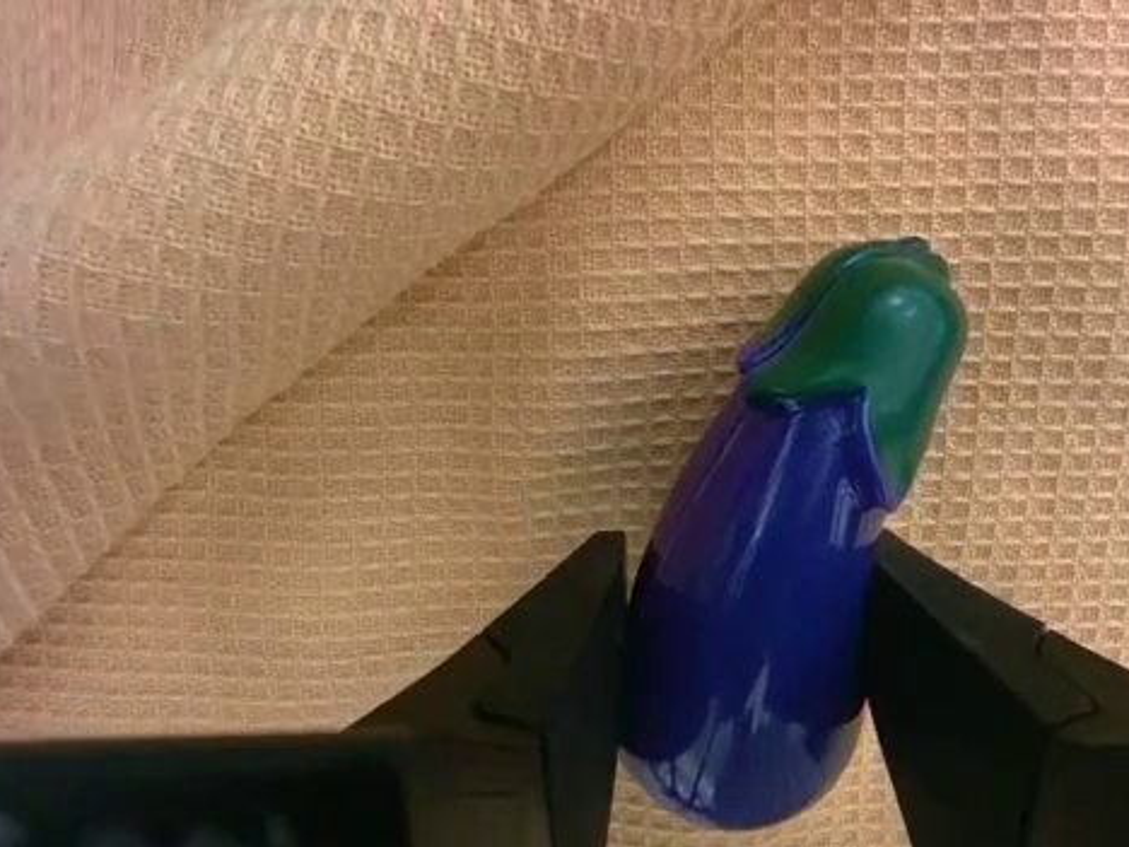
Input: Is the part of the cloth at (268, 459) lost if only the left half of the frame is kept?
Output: no
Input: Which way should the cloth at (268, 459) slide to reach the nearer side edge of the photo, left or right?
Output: left
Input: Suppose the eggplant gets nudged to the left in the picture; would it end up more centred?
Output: yes
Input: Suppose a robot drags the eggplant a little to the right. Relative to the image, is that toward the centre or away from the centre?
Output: away from the centre
